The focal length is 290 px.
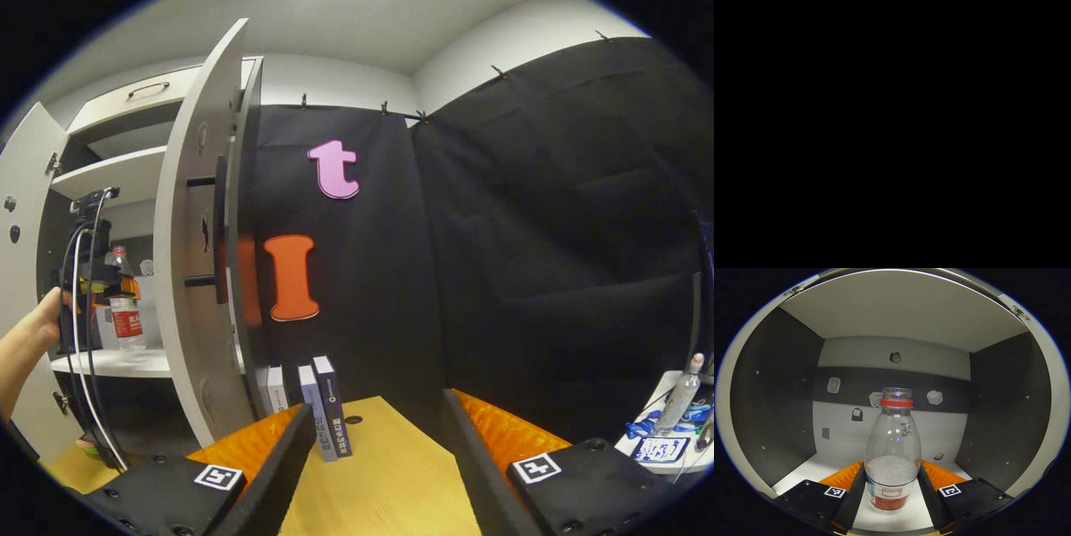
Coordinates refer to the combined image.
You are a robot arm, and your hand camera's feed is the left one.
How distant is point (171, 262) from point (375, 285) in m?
0.851

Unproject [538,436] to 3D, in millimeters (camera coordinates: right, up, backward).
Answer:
(72, -75, -74)

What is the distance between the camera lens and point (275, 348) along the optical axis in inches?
34.33

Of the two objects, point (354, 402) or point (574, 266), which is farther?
point (354, 402)

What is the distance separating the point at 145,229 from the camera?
2.312ft

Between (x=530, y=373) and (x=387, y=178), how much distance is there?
3.255 feet

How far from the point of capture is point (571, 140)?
0.572 m

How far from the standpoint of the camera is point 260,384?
47.0 cm

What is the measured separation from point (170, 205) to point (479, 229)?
966mm

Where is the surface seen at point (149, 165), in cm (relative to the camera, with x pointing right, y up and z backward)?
(-50.2, 28.6, -49.0)

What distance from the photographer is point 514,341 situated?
82.2 cm

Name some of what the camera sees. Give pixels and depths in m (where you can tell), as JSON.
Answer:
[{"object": "bottle", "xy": [124, 311]}, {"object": "light wooden bench", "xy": [377, 485], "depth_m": 0.480}]

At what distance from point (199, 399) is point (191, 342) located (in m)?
0.057

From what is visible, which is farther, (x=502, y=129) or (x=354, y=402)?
(x=354, y=402)

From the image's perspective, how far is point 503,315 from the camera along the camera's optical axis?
34.12 inches

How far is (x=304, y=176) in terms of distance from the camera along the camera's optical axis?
0.951 meters

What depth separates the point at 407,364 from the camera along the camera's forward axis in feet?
3.377

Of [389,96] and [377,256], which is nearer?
[377,256]
